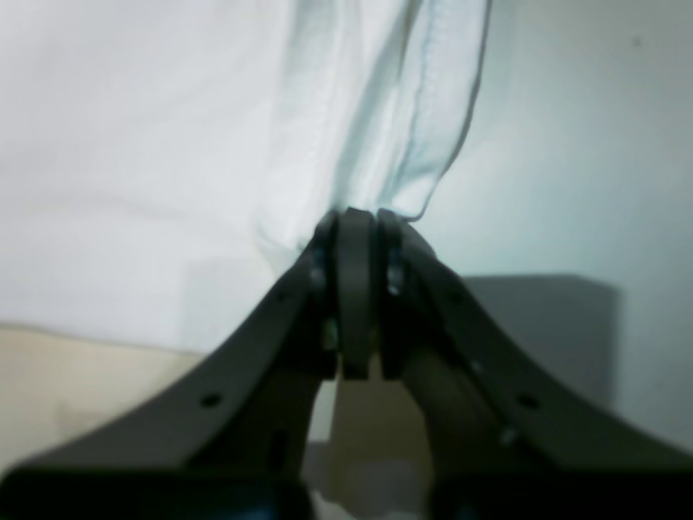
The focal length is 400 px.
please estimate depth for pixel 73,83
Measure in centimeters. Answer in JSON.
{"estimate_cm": 15.8}
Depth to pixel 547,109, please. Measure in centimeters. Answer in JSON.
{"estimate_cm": 9.8}
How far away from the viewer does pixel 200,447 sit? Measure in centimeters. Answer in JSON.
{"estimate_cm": 5.1}
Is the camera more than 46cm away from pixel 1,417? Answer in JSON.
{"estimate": false}
